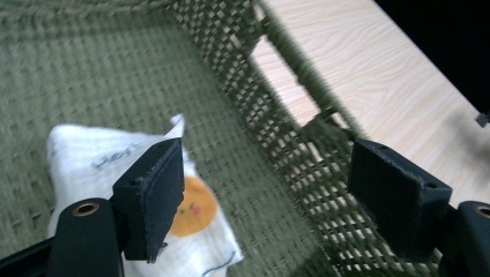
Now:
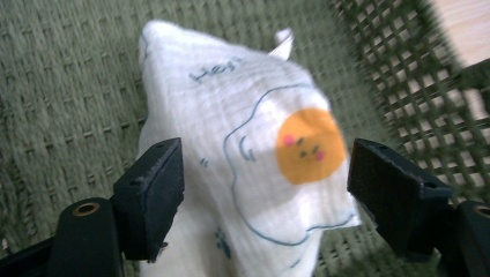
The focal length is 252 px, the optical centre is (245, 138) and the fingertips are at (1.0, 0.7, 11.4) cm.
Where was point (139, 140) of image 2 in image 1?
[49, 226]
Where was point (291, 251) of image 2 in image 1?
out of view
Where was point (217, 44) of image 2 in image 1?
[118, 135]
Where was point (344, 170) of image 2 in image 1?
[221, 218]
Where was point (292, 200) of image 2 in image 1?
[181, 250]
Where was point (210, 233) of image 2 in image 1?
out of view
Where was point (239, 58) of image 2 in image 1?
[136, 144]
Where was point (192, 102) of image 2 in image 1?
[92, 186]
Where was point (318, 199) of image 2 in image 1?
[206, 245]
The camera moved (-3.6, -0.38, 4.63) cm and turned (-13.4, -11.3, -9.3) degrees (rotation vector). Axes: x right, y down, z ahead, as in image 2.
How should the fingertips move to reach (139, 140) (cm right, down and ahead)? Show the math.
Same point in image 1: (49, 226)
Lens distortion: small, but the point shifts too little to triangulate reliably
Depth: about 15.3 cm
Right of the camera = (x - centre x) * depth / focal length = (139 - 245) * 15.3 / 252 = -6.4 cm
Down from the camera = (y - centre y) * depth / focal length = (140 - 138) * 15.3 / 252 = 0.1 cm
From the fingertips = (right, down, depth) - fingertips = (-6.4, 0.1, 15.3) - (1.0, 0.7, 11.4) = (-7.4, -0.6, 3.9) cm
Would the fingertips close on that exact spot? no
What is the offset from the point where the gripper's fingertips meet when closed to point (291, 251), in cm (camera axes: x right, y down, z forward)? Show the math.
Same point in image 1: out of view, so can't triangulate
Depth: about 12.1 cm
Right of the camera = (x - centre x) * depth / focal length = (291 - 245) * 12.1 / 252 = 2.2 cm
Down from the camera = (y - centre y) * depth / focal length = (251 - 138) * 12.1 / 252 = 5.4 cm
From the fingertips = (right, down, depth) - fingertips = (2.2, 5.4, 12.1) - (1.0, 0.7, 11.4) = (1.2, 4.7, 0.7) cm
Would the fingertips close on that exact spot? no
